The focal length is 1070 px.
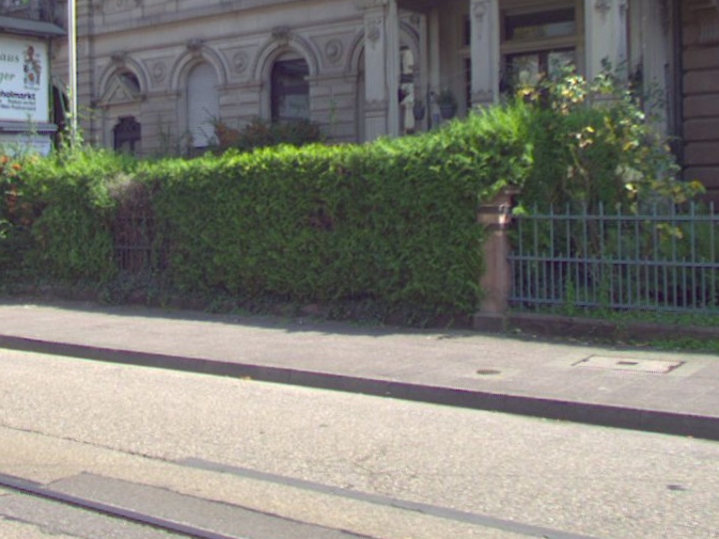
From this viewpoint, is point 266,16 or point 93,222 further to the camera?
point 266,16

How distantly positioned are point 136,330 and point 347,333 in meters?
2.51

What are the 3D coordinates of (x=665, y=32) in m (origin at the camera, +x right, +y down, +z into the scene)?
(4.33, -3.34, 16.09)

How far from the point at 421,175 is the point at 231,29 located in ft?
34.0

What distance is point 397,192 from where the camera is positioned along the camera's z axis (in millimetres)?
11607

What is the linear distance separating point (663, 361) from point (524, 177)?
2.29 m

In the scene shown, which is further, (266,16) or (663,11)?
(266,16)

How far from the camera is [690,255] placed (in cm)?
1231

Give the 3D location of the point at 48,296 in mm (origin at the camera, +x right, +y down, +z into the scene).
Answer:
(-4477, 392, 14962)

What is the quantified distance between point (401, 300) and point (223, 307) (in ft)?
8.20

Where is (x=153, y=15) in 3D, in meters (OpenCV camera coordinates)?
(-4.30, -5.16, 21.68)

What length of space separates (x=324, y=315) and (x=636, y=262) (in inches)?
138

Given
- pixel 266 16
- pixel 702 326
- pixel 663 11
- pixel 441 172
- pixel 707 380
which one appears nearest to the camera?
pixel 707 380

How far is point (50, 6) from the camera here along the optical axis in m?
23.0

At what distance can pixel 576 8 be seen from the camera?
55.3 feet

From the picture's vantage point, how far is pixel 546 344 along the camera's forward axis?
10755 millimetres

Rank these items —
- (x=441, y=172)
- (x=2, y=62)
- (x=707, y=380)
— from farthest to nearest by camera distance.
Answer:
(x=2, y=62) → (x=441, y=172) → (x=707, y=380)

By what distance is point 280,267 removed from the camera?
12.7 m

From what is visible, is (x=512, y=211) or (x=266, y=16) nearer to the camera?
(x=512, y=211)

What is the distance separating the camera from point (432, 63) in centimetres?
1786

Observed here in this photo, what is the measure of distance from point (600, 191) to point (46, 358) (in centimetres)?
661

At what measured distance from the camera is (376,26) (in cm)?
1645

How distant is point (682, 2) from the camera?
16.1m
